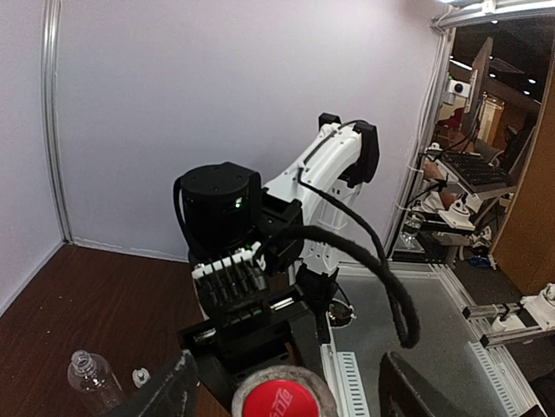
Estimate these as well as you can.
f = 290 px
Question: If the arm slides the red cap at <278, 397> to the left in the image, does that move it toward or away from the small bottle at <91, 377>?
Options: away from | toward
Answer: toward

Question: If the photo were rotated 180 degrees, which side of the red cap at <278, 397> would the small bottle at <91, 377> be on, right or left?
Options: left | right
Answer: right

Question: Suppose the small bottle at <91, 377> and the red cap at <278, 397> were aligned directly in front of the lens, one behind the other. Which would be hidden, the red cap at <278, 397> or the small bottle at <91, 377>?
Options: the red cap | the small bottle
Answer: the small bottle

